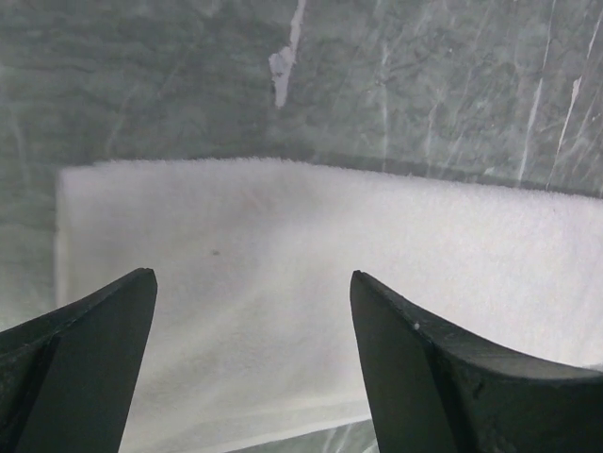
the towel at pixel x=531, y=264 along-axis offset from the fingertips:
3.7 inches
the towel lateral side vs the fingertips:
Right
